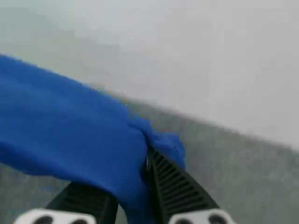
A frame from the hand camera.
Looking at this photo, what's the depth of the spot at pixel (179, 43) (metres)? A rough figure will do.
About 0.39 m
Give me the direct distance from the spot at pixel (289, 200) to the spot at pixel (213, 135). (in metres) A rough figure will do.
About 0.21 m
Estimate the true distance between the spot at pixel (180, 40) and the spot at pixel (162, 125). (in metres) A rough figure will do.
About 0.17 m
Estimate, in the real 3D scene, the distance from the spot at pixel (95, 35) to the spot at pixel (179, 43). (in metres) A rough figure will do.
About 0.15 m
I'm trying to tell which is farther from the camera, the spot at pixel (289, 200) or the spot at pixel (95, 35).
The spot at pixel (289, 200)
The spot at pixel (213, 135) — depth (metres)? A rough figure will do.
About 0.47 m
